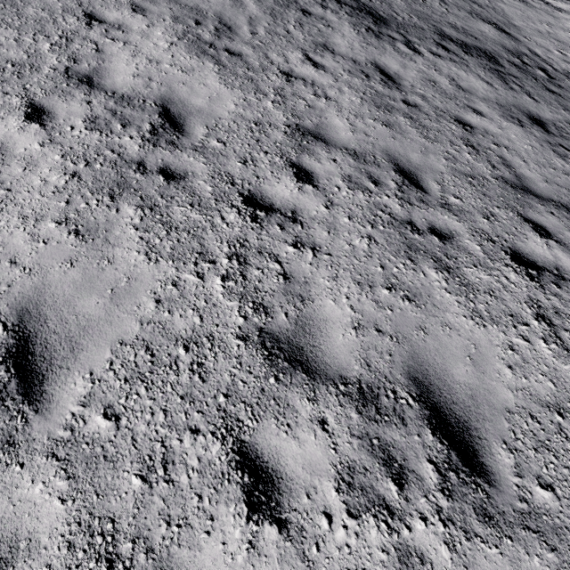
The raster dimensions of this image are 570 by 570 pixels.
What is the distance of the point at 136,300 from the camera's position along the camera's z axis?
122 inches

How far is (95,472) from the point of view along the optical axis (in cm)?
232

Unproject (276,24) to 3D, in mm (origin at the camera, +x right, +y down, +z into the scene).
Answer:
(-226, -6945, 7598)

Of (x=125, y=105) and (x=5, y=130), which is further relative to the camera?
(x=125, y=105)

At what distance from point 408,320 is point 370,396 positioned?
110cm

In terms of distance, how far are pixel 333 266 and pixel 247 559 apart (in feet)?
9.68

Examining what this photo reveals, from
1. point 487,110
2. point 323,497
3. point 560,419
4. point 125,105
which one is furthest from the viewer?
point 487,110

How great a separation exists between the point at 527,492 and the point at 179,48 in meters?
8.80

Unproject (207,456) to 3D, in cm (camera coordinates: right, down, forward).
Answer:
(-67, 150, 249)

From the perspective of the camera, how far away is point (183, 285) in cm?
329

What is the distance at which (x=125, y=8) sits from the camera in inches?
249

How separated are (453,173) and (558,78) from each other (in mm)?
9897

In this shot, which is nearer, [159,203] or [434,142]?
[159,203]

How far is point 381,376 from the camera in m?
3.06

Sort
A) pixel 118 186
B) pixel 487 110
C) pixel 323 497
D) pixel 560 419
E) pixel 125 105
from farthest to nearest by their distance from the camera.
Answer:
1. pixel 487 110
2. pixel 125 105
3. pixel 118 186
4. pixel 560 419
5. pixel 323 497

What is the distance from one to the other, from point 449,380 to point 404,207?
8.91 ft

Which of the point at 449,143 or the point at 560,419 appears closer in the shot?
the point at 560,419

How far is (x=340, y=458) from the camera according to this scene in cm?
262

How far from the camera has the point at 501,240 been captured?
4551mm

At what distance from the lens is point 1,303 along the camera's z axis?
289 centimetres

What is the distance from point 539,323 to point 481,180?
3019 mm

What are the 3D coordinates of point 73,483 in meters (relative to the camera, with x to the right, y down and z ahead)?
(-1.68, 1.58, 2.27)

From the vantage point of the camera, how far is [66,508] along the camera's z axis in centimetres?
218
